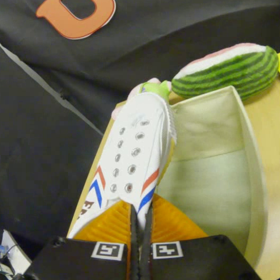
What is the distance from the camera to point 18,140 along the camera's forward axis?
0.639 metres

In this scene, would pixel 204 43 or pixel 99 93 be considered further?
pixel 99 93

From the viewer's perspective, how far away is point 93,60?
24.04 inches

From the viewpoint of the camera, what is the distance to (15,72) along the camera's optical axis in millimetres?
609

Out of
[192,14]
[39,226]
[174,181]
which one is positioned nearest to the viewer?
[174,181]

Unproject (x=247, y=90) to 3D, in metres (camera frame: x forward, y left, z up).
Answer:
(0.308, -0.241, 0.120)

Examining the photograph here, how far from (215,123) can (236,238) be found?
220mm

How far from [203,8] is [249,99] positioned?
0.381m

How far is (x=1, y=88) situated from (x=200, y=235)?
2.991ft

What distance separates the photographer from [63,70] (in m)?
0.671

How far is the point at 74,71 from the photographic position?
0.672 meters

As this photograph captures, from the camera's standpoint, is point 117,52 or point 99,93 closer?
point 117,52

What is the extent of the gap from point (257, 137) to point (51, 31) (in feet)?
2.797

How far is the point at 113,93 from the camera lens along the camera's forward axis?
745 mm

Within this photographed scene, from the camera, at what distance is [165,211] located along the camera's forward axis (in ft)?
0.379

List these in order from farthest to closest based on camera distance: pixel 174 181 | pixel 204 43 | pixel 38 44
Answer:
pixel 38 44, pixel 204 43, pixel 174 181

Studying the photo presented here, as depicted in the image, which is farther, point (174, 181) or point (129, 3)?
point (129, 3)

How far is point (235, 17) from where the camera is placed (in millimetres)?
342

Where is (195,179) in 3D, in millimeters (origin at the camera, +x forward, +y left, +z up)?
(306, -106, -88)

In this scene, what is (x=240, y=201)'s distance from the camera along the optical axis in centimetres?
22.6

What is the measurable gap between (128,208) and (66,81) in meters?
0.806

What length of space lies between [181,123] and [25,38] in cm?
85.9

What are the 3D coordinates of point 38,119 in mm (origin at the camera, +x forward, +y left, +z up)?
(715, 496, 106)
